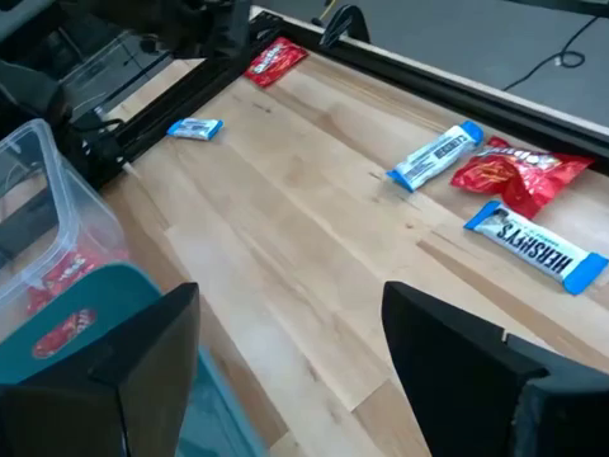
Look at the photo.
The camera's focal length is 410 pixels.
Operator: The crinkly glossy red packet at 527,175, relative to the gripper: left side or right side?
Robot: Hmm, right.
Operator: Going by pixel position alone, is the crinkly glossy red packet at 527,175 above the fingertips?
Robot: Yes.
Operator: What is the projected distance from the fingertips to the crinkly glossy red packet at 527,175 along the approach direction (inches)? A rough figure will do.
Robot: Close to 9 in.
